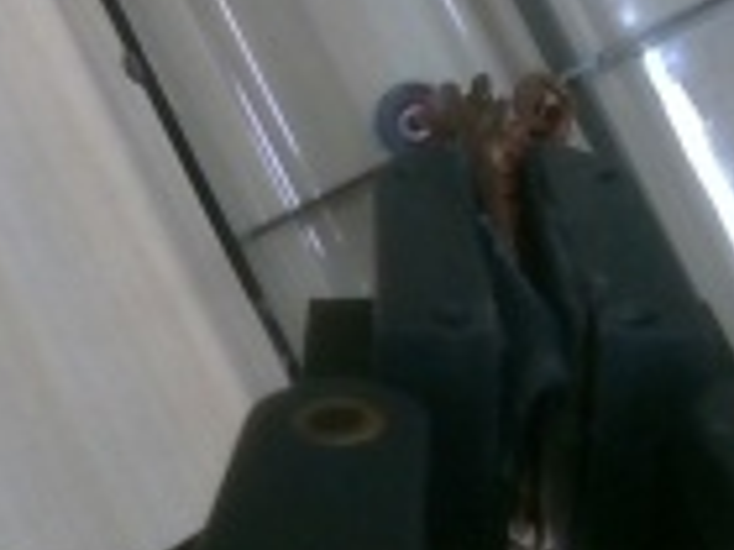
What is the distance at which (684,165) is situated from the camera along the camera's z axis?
20.9cm

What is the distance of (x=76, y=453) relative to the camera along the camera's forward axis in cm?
21.2

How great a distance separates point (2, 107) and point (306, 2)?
5.9 centimetres

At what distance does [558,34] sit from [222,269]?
0.075m

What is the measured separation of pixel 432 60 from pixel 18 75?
0.249ft

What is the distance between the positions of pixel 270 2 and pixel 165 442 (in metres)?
0.082

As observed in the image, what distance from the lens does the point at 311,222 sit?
209mm

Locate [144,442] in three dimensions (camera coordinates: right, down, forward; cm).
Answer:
(-4.0, 3.0, 21.2)

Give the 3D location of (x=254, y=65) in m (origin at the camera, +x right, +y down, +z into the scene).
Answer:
(-0.021, -0.039, 0.207)

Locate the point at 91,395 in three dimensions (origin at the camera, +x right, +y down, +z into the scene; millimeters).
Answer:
(-50, 21, 211)

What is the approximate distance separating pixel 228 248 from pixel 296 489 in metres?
0.143

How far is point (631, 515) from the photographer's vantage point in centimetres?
8.1

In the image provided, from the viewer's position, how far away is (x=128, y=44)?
8.00 inches

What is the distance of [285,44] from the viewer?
207 millimetres

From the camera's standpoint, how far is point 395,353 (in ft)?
0.266

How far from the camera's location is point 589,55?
0.206 m

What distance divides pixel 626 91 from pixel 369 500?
15.6cm

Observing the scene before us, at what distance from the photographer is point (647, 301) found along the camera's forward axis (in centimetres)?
8.2
